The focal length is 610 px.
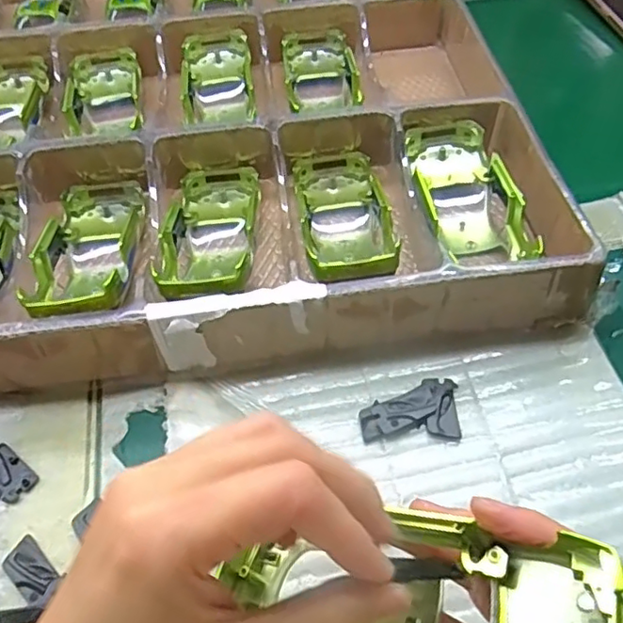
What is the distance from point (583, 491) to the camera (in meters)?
0.289

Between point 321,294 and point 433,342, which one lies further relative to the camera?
point 433,342

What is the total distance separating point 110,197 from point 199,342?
160 millimetres

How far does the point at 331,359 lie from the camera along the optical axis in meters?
0.338

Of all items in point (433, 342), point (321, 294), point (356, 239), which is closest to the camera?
point (321, 294)

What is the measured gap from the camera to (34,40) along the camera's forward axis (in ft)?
1.588

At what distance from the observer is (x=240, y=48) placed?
0.493m

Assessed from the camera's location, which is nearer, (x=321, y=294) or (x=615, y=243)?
(x=321, y=294)

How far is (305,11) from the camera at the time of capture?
1.614ft

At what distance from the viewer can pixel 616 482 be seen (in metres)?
0.291

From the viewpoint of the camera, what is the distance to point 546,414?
1.030ft

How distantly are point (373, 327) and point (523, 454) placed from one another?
9.9 centimetres

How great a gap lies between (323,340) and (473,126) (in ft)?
0.622

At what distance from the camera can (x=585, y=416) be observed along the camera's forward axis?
313 mm

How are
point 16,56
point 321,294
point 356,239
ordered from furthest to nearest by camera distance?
point 16,56, point 356,239, point 321,294

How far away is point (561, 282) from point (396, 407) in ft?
0.357

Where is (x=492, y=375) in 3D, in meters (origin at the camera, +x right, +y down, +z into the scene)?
(0.099, 0.035, 0.329)

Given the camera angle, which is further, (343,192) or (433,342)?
(343,192)

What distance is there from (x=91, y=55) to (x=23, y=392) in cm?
29.8

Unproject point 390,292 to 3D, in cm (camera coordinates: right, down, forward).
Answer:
(4.0, -1.0, 31.0)

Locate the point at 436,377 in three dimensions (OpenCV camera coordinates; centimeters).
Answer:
(6.8, 3.6, 32.8)

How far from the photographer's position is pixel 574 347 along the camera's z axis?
0.340 meters
